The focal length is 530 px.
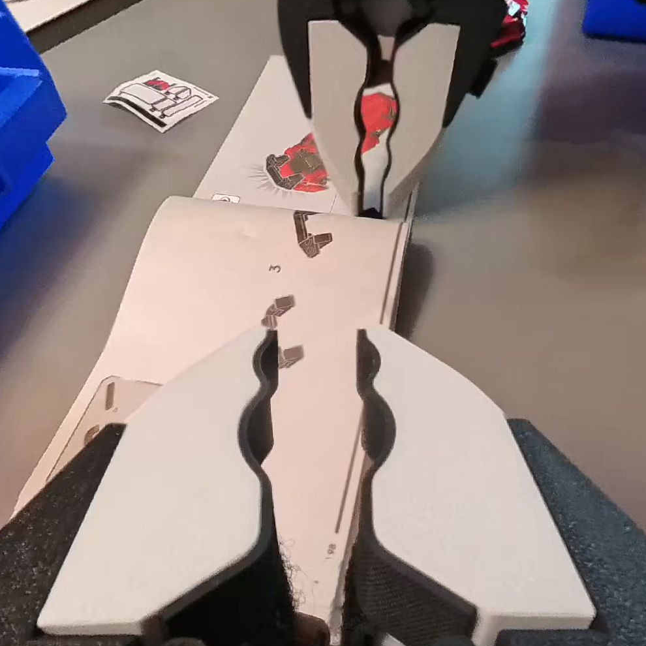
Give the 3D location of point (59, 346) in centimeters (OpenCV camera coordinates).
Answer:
(-12.6, 1.2, 24.7)

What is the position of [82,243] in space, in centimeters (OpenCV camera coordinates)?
(-13.3, -4.2, 29.2)

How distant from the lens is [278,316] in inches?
9.40

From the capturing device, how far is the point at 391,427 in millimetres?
93

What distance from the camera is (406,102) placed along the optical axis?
9.87 inches

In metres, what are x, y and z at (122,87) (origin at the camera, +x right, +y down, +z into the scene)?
(-0.143, -0.163, 0.384)

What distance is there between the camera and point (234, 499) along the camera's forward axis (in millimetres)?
77

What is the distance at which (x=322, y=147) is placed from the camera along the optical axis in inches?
10.60

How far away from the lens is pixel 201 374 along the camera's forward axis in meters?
0.107

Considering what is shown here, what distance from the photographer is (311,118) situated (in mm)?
263

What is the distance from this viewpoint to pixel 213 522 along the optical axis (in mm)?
73

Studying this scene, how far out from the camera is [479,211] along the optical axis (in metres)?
0.297
